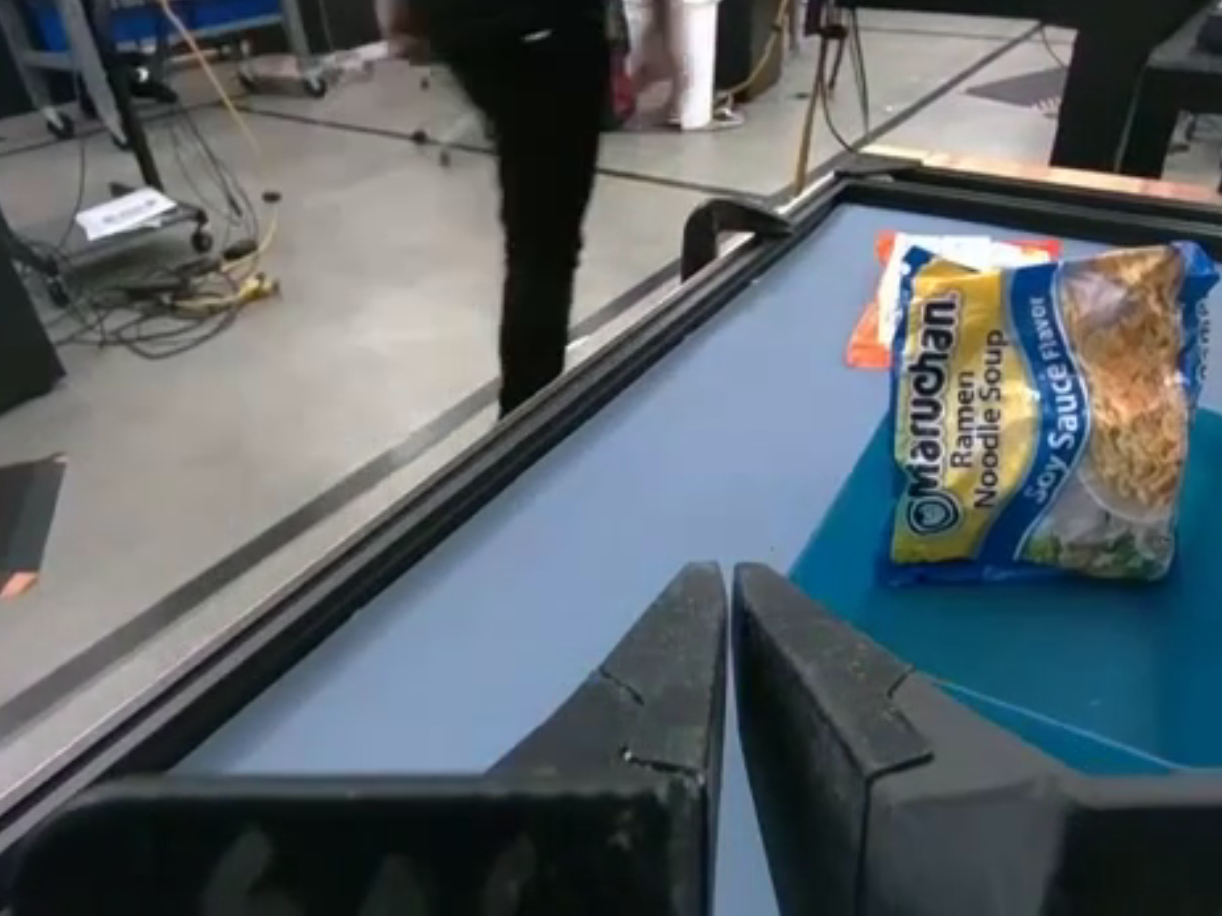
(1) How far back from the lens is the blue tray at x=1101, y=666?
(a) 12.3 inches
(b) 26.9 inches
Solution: a
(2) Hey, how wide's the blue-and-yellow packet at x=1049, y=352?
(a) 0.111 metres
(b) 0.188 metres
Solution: a
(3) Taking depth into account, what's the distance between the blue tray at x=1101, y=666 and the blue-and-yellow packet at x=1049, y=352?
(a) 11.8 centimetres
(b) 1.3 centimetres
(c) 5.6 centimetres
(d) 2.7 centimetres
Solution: a
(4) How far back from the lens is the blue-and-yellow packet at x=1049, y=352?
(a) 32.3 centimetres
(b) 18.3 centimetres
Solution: a
